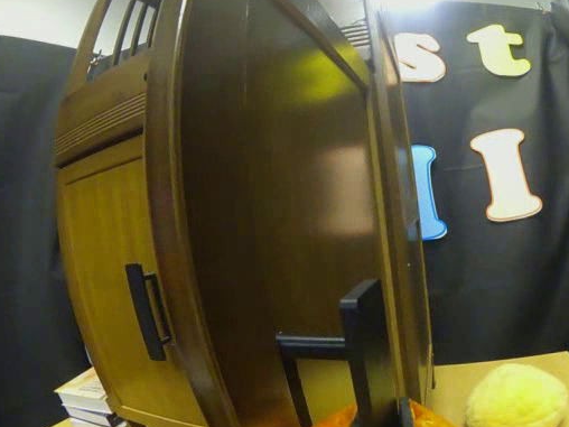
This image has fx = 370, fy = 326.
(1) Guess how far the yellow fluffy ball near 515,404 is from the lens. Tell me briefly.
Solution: About 0.365 m from the camera.
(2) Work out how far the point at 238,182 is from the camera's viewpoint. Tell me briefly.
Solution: The depth is 0.129 m.
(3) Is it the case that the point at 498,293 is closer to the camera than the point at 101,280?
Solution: No.
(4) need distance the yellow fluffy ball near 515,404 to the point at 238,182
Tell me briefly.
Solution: Approximately 0.515 m.
